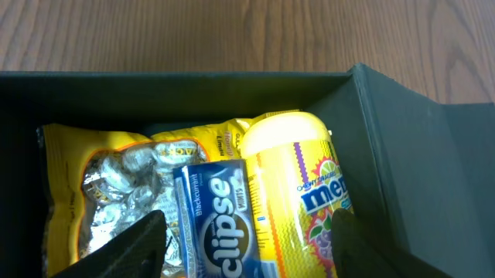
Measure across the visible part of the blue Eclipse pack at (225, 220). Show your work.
Real span: about 3.8 cm
Endpoints: (180, 227), (251, 217)
Apparent span = sqrt((251 - 180)^2 + (227 - 217)^2) = 72 px
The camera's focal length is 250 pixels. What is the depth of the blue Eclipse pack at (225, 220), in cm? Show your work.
Distance = focal length * real span / apparent span = 250 * 3.8 / 72 = 13.2 cm
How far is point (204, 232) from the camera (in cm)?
12.6
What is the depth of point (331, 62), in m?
0.239
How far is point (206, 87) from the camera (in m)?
0.128
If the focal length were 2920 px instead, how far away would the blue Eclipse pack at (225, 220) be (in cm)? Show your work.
Distance = focal length * real span / apparent span = 2920 * 3.8 / 72 = 154.1 cm
